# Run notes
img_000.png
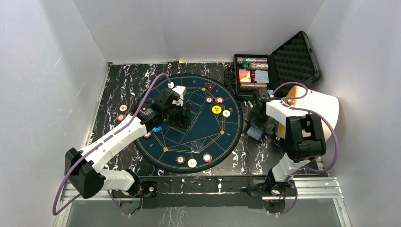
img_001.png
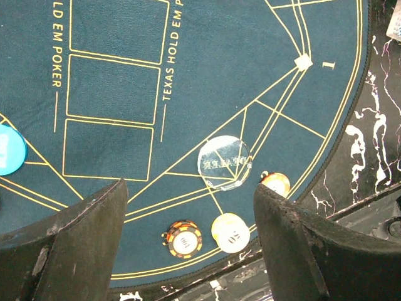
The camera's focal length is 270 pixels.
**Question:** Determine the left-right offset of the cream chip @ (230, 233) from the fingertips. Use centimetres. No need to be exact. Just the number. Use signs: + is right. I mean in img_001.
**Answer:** 5

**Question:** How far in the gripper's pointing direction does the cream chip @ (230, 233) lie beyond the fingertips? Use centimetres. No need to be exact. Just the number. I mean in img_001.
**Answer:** 5

